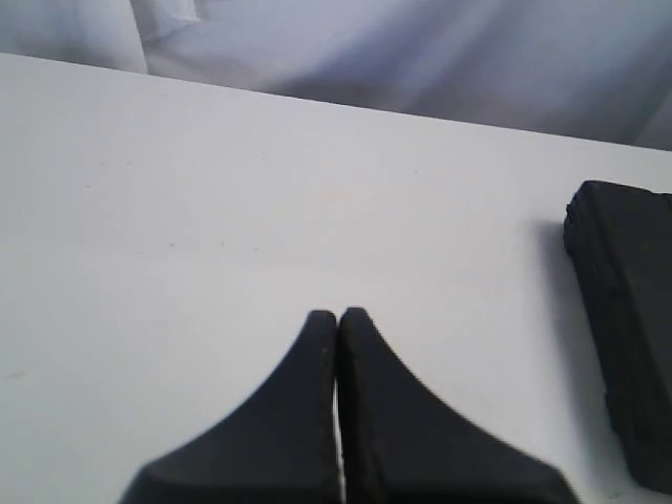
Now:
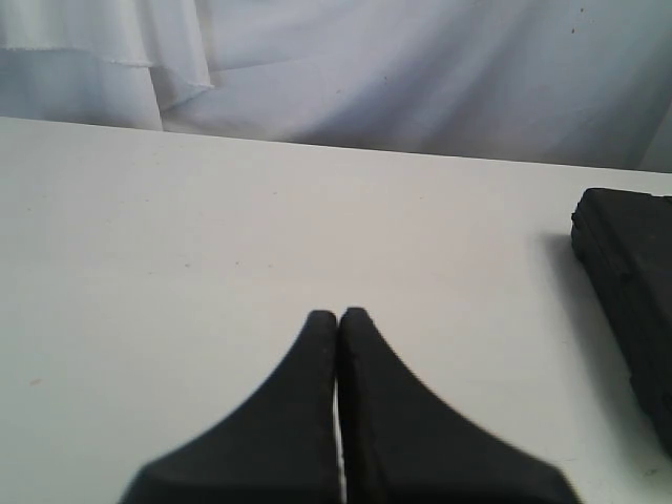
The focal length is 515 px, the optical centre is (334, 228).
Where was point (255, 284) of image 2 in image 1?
[242, 269]
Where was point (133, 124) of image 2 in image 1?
[115, 60]
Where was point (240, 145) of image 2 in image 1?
[229, 95]
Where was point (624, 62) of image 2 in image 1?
[640, 24]
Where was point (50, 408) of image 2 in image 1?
[35, 407]
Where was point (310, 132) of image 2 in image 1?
[303, 78]
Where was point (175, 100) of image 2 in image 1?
[159, 32]
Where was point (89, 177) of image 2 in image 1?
[67, 130]
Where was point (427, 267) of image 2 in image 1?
[417, 255]
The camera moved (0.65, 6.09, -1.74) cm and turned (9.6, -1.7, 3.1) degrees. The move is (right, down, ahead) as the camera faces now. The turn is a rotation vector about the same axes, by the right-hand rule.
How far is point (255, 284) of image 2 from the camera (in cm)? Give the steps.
Same point in image 1: (242, 269)
Lens distortion: small
Without the rotation = (242, 269) rotated by (-9.6, 1.7, -3.1) degrees = (260, 362)
Parallax in y = 362 − 284 = 78 px
Pixels from centre = 362 − 228 = 134 px
Depth = (focal length × move down − pixels from centre × move ahead) ÷ parallax = (515 × 6.09 − 134 × (-1.74)) ÷ 78 = (3136.35 − (-233.16)) ÷ 78 = 3369.51 ÷ 78 = 43.2 cm
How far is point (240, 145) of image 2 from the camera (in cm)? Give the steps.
Same point in image 1: (229, 95)
Lens distortion: small
Without the rotation = (229, 95) rotated by (-9.6, 1.7, -3.1) degrees = (243, 190)
Parallax in y = 190 − 145 = 45 px
Pixels from centre = 190 − 228 = -38 px
Depth = (focal length × move down − pixels from centre × move ahead) ÷ parallax = (515 × 6.09 − (-38) × (-1.74)) ÷ 45 = (3136.35 − 66.12) ÷ 45 = 3070.23 ÷ 45 = 68.2 cm
